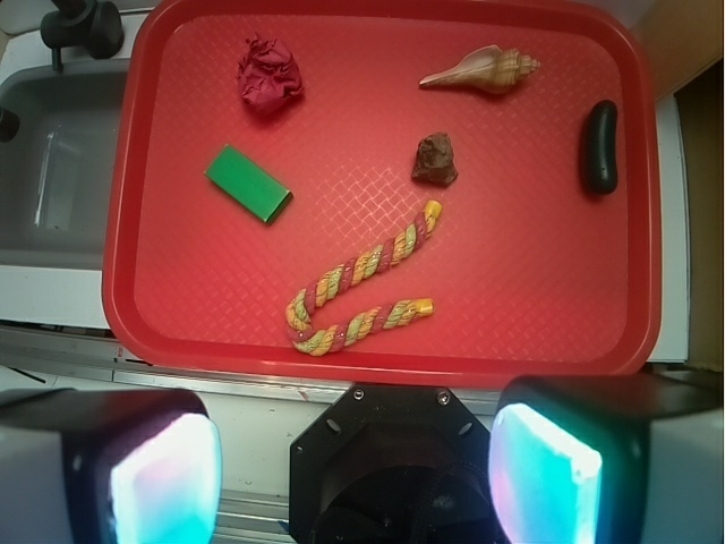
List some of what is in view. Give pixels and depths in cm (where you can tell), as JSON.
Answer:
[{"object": "dark capsule", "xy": [600, 145], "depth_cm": 26.6}, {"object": "shell", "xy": [484, 70], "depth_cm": 27.1}, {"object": "green block", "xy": [247, 183], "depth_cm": 27.4}, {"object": "red tray", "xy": [532, 319], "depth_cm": 27.5}, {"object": "twisted rope", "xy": [365, 265]}, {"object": "crumpled red cloth", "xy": [269, 75], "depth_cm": 26.3}]

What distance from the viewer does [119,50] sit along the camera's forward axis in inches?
11.65

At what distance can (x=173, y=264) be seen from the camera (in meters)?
0.28

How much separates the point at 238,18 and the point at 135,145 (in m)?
0.13

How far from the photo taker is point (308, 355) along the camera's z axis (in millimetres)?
269

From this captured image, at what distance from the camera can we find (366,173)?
0.928 feet

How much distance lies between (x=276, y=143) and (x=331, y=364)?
171 mm

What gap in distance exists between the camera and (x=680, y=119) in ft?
0.94

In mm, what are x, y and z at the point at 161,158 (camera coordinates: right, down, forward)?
(-142, -93, 284)

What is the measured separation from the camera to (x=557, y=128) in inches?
11.25

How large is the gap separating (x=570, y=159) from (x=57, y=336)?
0.43 meters

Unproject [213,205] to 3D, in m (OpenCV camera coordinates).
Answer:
(-0.099, -0.054, 0.282)

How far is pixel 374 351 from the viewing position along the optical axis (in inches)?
10.76

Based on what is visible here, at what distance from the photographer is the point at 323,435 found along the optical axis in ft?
0.85
